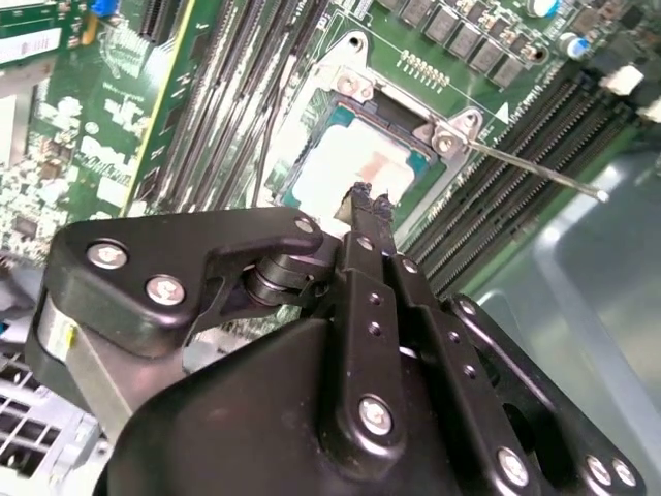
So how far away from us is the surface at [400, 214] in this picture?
19.3 centimeters
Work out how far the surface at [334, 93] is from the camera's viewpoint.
16.3 centimeters
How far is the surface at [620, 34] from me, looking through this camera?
14.7 centimeters
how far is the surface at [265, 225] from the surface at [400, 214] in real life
10.2 centimeters
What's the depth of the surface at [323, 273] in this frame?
11.3 centimeters
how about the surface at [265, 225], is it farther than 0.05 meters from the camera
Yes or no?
Yes
